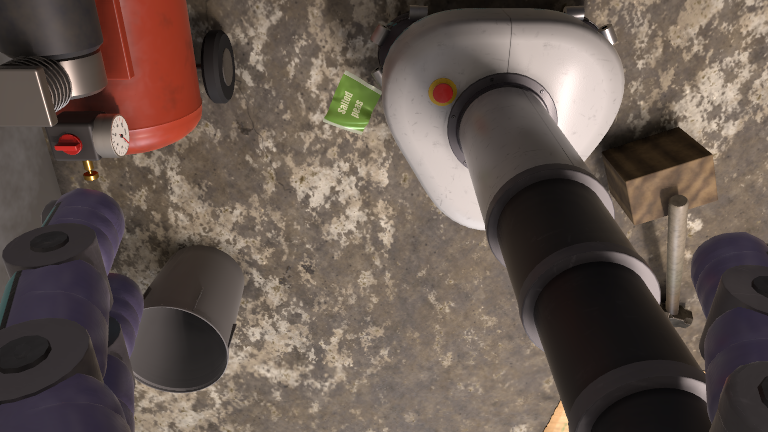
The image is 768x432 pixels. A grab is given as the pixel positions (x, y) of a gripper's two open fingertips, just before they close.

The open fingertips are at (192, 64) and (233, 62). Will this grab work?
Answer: Yes

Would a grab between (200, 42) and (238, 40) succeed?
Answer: No

